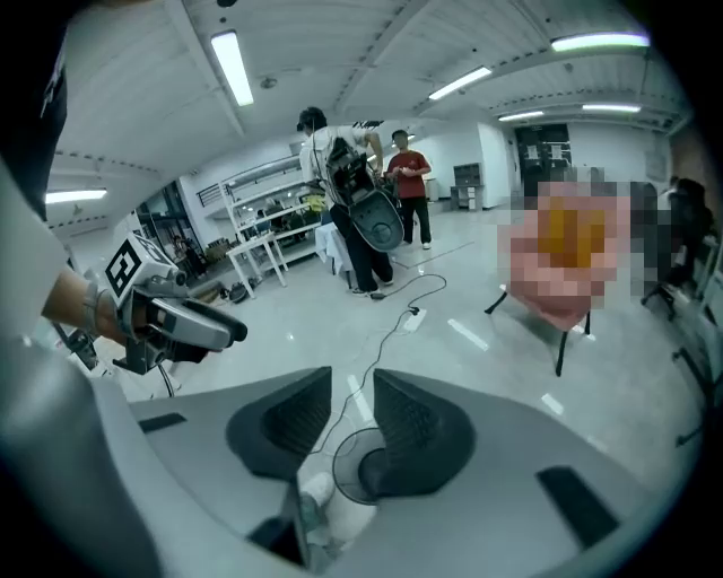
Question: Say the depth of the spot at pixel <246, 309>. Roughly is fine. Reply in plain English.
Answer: From the viewpoint of this photo, the spot at pixel <246, 309> is 2.0 m away.

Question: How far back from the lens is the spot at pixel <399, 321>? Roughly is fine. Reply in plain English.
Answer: Measured from the camera, the spot at pixel <399, 321> is 1.2 m away.

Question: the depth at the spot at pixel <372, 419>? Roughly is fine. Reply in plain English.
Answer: The depth of the spot at pixel <372, 419> is 0.7 m.

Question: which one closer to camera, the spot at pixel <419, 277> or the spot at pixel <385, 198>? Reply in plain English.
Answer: In this photo, of the spot at pixel <419, 277> and the spot at pixel <385, 198>, the one closer to the camera is the spot at pixel <385, 198>.

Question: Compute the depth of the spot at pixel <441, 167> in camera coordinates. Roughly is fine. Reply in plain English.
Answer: The camera sees the spot at pixel <441, 167> at a depth of 4.2 m.

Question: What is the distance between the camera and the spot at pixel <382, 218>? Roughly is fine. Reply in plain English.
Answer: From the lens, the spot at pixel <382, 218> is about 1.2 m away.

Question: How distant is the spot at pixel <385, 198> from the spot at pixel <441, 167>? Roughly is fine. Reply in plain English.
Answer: Going straight from the spot at pixel <441, 167> to the spot at pixel <385, 198> covers 4.9 m.

